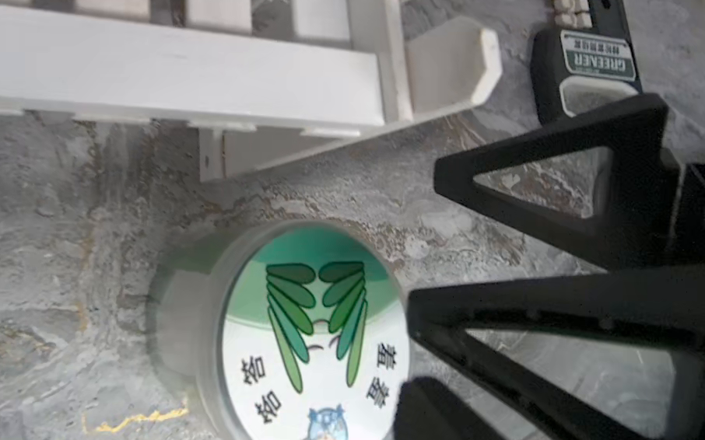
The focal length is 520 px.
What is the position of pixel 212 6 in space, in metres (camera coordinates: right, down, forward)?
(-0.035, -0.052, 0.127)

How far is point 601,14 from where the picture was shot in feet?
1.474

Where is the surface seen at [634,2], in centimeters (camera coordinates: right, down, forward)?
(22.5, -17.4, 50.2)

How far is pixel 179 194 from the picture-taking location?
255mm

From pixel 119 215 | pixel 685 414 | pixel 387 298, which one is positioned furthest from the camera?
pixel 119 215

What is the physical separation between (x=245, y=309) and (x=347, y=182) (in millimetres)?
147

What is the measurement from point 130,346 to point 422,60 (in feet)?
0.580

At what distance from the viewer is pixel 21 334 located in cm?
20.8

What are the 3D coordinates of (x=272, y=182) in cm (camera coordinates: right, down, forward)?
(-4.3, -1.9, 28.7)

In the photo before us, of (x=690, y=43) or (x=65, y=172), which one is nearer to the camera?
(x=65, y=172)

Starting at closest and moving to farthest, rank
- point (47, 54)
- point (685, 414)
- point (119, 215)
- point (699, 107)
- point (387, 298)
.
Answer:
point (47, 54)
point (685, 414)
point (387, 298)
point (119, 215)
point (699, 107)

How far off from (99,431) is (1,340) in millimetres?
57

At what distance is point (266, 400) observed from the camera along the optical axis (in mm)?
184

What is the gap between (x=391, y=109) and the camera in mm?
151

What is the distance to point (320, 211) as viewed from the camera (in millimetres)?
304

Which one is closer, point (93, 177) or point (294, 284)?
point (294, 284)

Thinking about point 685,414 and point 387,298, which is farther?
point 387,298

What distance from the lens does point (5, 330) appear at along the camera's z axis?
0.204 metres

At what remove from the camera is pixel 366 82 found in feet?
0.489

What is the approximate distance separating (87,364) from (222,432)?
3.28 inches

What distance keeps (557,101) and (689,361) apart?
269 millimetres

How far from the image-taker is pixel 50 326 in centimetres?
21.5

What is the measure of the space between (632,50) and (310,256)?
0.369 meters
